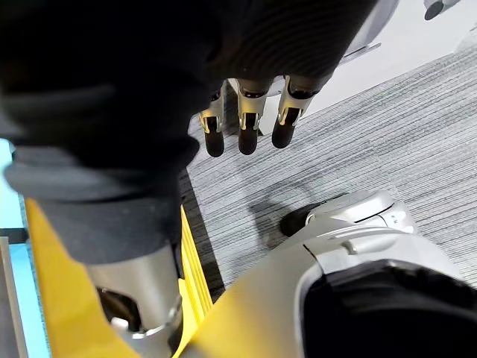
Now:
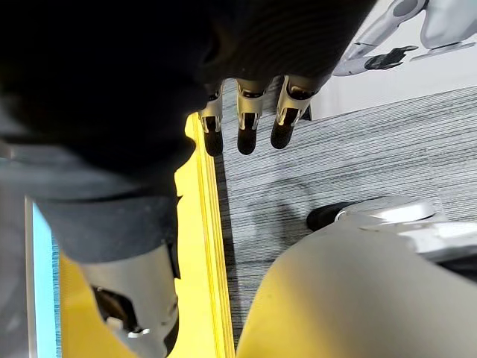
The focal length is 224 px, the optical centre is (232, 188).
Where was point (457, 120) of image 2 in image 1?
[390, 109]
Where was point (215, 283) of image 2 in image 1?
[202, 313]
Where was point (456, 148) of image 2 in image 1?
[396, 134]
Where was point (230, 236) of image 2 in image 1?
[214, 260]
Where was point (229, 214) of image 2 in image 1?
[209, 238]
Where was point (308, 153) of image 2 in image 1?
[268, 165]
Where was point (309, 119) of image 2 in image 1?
[262, 134]
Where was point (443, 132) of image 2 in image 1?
[381, 122]
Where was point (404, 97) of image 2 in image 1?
[339, 98]
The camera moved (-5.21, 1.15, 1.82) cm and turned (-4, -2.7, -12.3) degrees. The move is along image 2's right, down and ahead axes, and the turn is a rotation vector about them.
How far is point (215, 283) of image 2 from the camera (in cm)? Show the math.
Same point in image 1: (202, 313)
Lens distortion: small
With the camera's turn undone = (202, 313) rotated by (4, 2.7, 12.3) degrees = (190, 285)
Parallax in x = 190 - 215 = -25 px
Pixels from centre = 190 - 232 = -42 px
Depth = (focal length × move right - pixels from centre × move ahead) / parallax = (224 × (-5.21) - (-42) × 1.82) / (-25) = (-1167.04 - (-76.44)) / (-25) = -1090.6 / (-25) = 43.6 cm
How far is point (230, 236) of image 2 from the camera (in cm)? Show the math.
Same point in image 1: (214, 260)
Lens distortion: small
With the camera's turn undone = (214, 260) rotated by (4, 2.7, 12.3) degrees = (212, 239)
Parallax in x = 212 - 230 = -18 px
Pixels from centre = 212 - 232 = -20 px
Depth = (focal length × move right - pixels from centre × move ahead) / parallax = (224 × (-5.21) - (-20) × 1.82) / (-18) = (-1167.04 - (-36.4)) / (-18) = -1130.64 / (-18) = 62.8 cm
